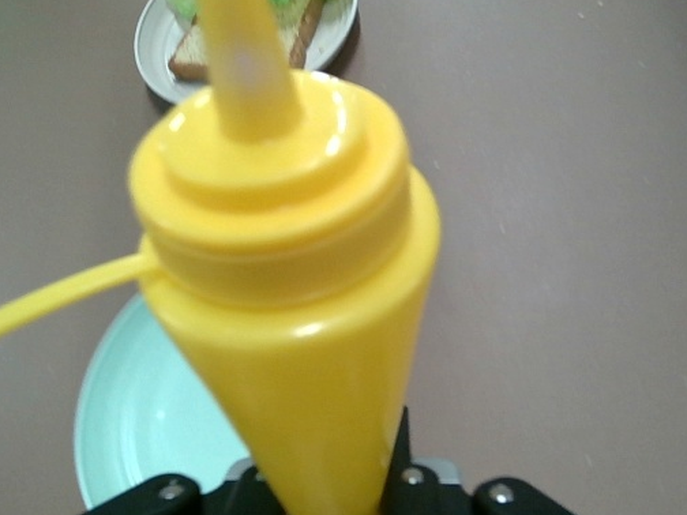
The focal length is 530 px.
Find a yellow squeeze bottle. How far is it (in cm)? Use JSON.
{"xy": [285, 209], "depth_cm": 6.6}
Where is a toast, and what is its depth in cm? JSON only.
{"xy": [297, 18], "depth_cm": 42.7}
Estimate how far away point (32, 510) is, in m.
0.332
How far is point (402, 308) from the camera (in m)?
0.078
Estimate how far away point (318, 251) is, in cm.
6.8
